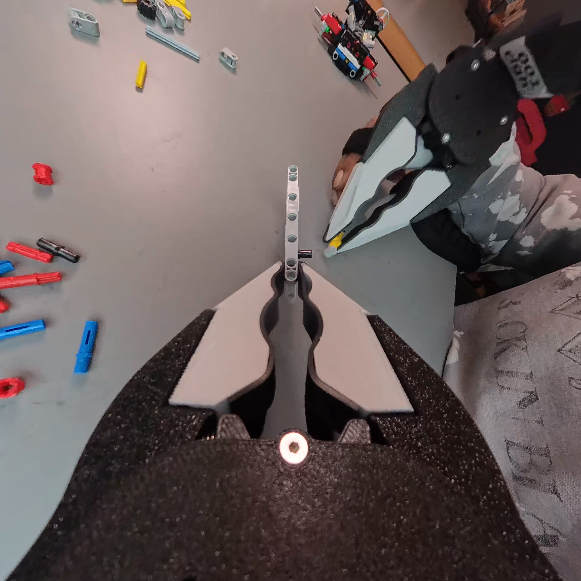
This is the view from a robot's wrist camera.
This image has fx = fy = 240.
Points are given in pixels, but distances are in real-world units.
| distance pixel column 415, row 245 to pixel column 151, row 61 | 320 mm |
| pixel column 415, row 245 camera depth | 316 mm |
| Euclidean distance pixel column 267, row 316 to pixel column 349, row 413 | 48 mm |
| depth of pixel column 546, row 54 | 130 mm |
| pixel column 151, row 61 observed depth | 184 mm |
| distance from pixel column 453, row 37 to pixel column 546, row 54 | 947 mm |
| estimated depth of pixel column 575, row 38 | 110 mm |
| camera depth of pixel column 453, row 37 | 735 mm |
